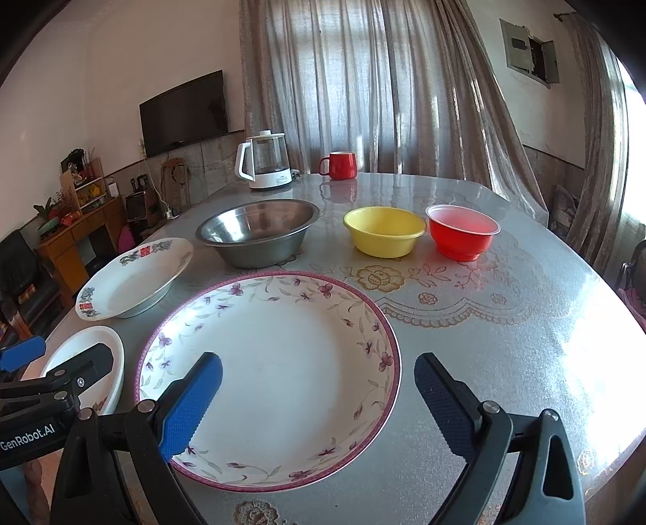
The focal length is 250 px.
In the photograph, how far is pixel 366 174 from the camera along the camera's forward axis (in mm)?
787

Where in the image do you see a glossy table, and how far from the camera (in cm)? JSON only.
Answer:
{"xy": [525, 323], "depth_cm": 19.6}

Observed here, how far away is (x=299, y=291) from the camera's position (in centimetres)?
24.4

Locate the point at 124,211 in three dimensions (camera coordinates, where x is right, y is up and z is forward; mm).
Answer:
(-2169, 801, 2094)

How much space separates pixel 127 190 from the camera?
79.32 inches

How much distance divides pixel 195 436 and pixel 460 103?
204.3cm

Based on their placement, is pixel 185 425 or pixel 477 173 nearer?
pixel 185 425

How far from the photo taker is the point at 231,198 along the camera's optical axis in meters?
0.654

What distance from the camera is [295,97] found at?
145.8cm

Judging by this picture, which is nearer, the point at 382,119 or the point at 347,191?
the point at 347,191

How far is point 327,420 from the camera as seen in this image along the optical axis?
142 millimetres

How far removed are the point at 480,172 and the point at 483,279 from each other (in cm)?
160.7

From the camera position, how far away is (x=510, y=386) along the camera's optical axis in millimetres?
144

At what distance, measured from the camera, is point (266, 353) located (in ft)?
0.637

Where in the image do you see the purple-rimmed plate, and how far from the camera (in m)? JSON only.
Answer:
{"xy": [274, 355], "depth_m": 0.192}

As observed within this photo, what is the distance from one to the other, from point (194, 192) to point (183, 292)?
218.1 centimetres

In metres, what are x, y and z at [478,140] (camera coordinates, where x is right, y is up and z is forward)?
(1.116, 0.989, 1.242)

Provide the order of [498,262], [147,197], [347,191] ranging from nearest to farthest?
1. [498,262]
2. [347,191]
3. [147,197]

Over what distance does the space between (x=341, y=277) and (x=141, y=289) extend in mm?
274
